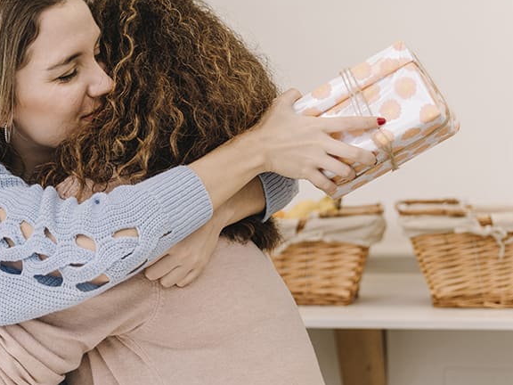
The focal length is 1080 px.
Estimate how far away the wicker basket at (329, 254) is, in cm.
214.3
